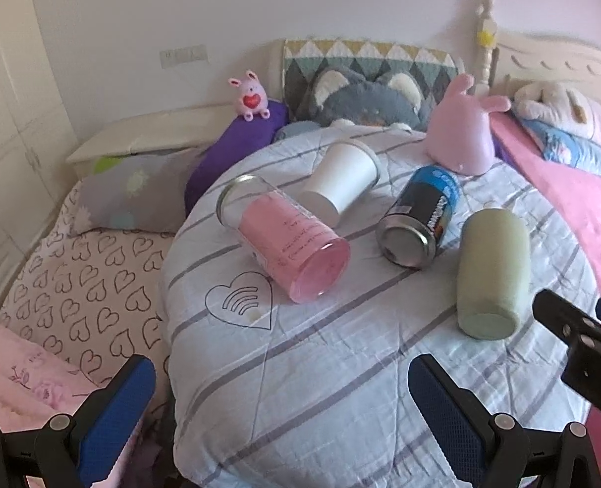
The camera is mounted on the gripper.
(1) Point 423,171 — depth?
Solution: About 31.9cm from the camera.
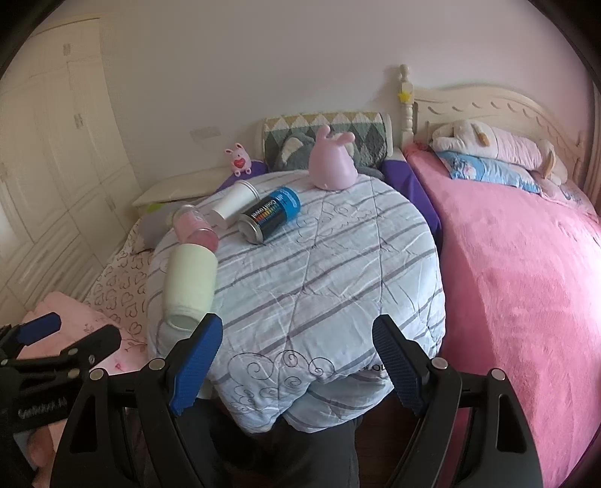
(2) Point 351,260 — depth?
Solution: About 33.6cm from the camera.
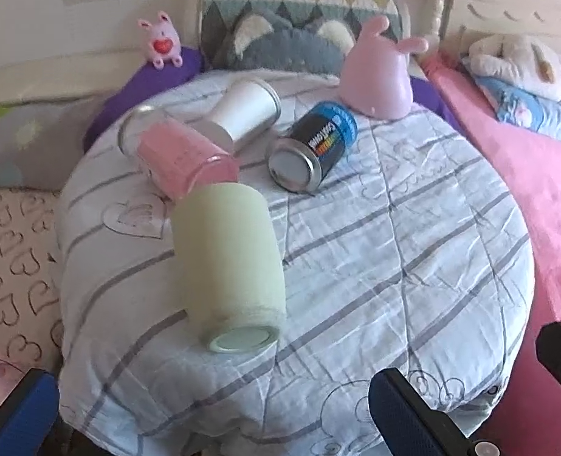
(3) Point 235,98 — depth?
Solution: About 41.1cm from the camera.
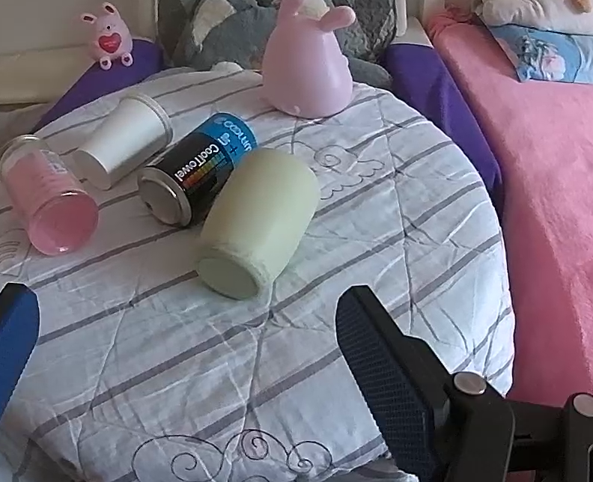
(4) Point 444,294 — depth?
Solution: About 35.4cm from the camera.
